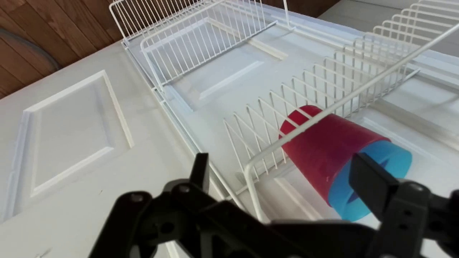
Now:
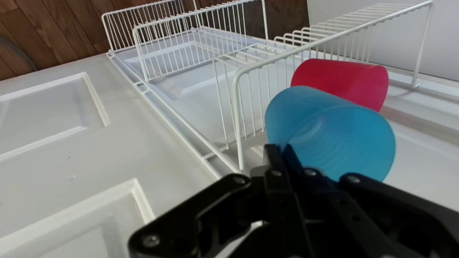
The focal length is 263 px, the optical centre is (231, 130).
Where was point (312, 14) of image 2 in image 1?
out of view
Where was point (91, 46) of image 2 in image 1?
[104, 32]
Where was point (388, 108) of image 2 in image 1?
[431, 123]
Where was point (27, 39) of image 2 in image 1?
[40, 34]
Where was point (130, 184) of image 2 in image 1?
hidden
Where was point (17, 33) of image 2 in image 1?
[29, 29]
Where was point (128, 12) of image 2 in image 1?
out of view
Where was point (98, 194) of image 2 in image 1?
hidden
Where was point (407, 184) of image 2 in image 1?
hidden
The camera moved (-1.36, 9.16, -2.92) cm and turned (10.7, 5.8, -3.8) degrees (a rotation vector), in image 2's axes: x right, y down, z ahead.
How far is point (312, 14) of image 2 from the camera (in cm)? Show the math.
Same point in image 1: out of view, so can't triangulate
Depth by eye: about 117.0 cm
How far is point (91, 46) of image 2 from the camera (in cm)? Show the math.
Same point in image 1: (104, 32)
Lens distortion: small
With the camera's turn undone = (104, 32) rotated by (-10.7, -5.8, 3.8) degrees = (83, 72)
Parallax in y = 72 - 46 = 26 px
Pixels from centre = 72 - 130 = -58 px
Depth = (focal length * move down - pixels from centre * move ahead) / parallax = (263 * 9.16 - (-58) * (-2.92)) / 26 = (2409.08 - 169.36) / 26 = 2239.72 / 26 = 86.1 cm
